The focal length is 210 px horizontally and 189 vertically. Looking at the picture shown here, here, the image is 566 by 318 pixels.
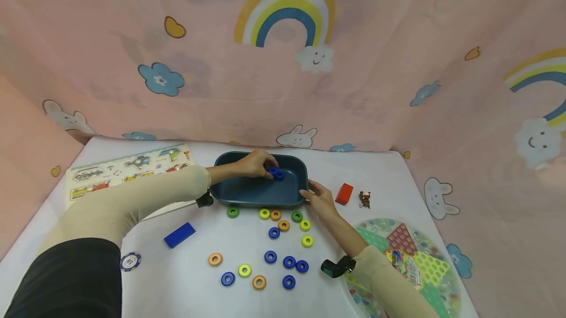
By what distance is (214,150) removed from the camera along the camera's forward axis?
2.150 ft

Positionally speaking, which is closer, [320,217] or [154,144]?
[320,217]

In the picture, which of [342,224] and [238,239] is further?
[238,239]

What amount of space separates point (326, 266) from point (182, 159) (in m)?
0.488

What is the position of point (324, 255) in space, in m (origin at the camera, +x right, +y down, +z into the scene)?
(0.102, 0.254, 0.497)

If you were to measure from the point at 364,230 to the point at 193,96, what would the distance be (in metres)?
0.553

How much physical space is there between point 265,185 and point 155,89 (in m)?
0.365

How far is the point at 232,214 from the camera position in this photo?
0.526 meters

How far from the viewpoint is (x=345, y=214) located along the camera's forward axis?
582mm

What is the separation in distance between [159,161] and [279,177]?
34.5 centimetres

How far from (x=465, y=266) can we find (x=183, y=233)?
68.1 centimetres

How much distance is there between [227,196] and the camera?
0.557 metres

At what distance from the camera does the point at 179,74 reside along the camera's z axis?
0.412 m

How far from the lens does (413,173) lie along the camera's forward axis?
693 millimetres

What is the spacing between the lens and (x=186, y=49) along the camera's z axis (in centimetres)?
37.3

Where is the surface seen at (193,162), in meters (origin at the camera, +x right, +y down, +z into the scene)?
(-0.261, 0.009, 0.613)

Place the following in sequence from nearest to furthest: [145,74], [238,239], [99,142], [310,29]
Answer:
[310,29] < [145,74] < [238,239] < [99,142]

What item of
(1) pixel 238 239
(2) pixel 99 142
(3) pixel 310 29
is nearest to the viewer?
(3) pixel 310 29

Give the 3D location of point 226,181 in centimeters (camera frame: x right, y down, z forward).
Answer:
(-15.4, 6.9, 58.2)

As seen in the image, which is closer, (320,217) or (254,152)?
(320,217)

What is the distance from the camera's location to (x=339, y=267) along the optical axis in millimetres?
412

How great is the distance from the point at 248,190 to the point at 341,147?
0.340 metres

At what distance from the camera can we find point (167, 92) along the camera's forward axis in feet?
1.469
